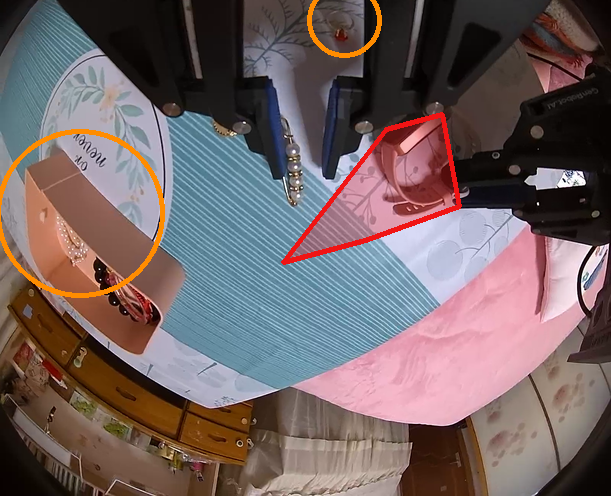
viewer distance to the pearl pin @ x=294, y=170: 130 millimeters.
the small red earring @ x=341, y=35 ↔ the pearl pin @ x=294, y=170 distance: 86 millimeters.
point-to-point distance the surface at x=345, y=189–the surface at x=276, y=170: 48 millimeters.
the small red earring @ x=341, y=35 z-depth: 94 millimeters.
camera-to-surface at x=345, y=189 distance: 139 millimeters.
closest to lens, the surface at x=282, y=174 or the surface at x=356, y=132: The surface at x=356, y=132.
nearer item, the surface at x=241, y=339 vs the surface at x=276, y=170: The surface at x=276, y=170.
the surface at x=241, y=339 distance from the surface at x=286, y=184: 162 millimeters.
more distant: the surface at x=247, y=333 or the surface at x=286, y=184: The surface at x=247, y=333.
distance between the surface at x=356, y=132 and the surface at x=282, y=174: 46 millimeters.
